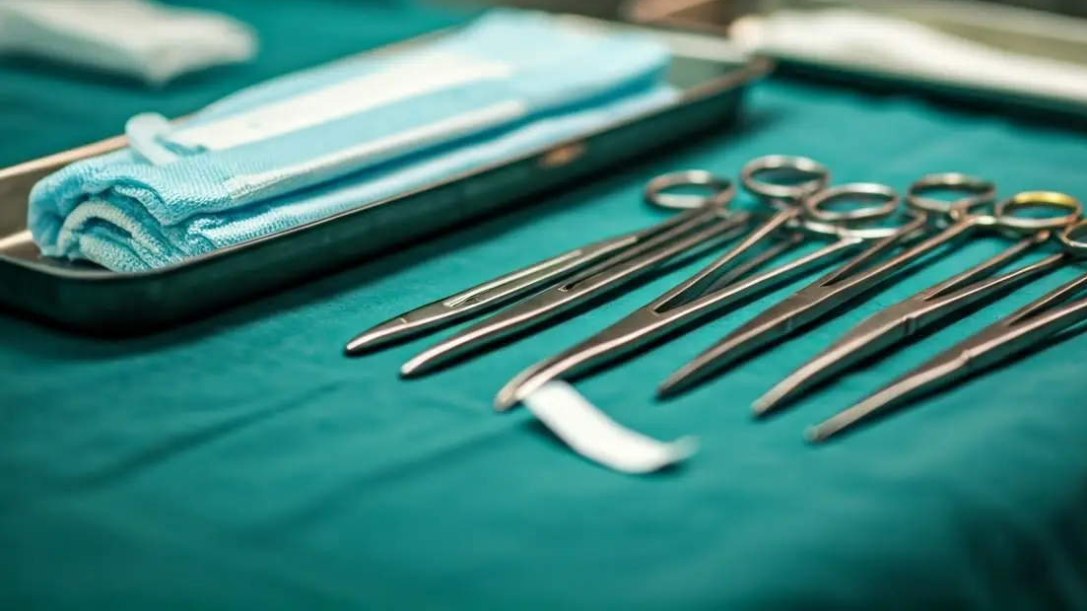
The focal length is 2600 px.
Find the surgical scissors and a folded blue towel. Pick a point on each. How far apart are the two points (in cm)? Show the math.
Surgical scissors: at (630, 264), depth ≈ 76.0 cm
Folded blue towel: at (342, 137), depth ≈ 80.4 cm
Difference across the image ≈ 9.7 cm
Depth difference = 80.4 − 76.0 = 4.4 cm
Straight-line distance = √(difference across the image² + depth difference²) = √(9.7² + 4.4²) = 10.7 cm
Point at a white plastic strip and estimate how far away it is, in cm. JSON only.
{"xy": [345, 98], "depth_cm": 83.4}
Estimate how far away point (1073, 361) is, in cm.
70.8
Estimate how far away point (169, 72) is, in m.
0.957
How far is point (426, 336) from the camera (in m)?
0.727
